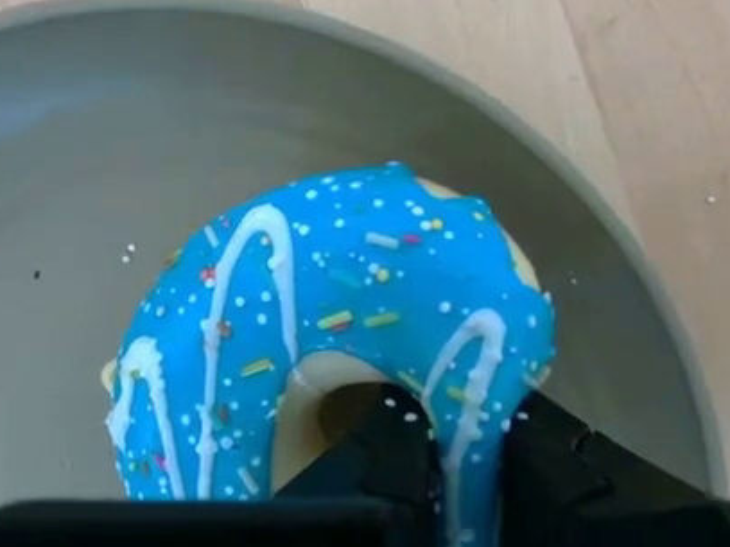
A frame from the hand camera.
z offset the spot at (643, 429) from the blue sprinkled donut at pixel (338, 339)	3.2 centimetres
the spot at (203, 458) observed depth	9.3 centimetres
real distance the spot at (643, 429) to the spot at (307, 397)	7.6 centimetres
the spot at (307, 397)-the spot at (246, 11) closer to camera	The spot at (307, 397)
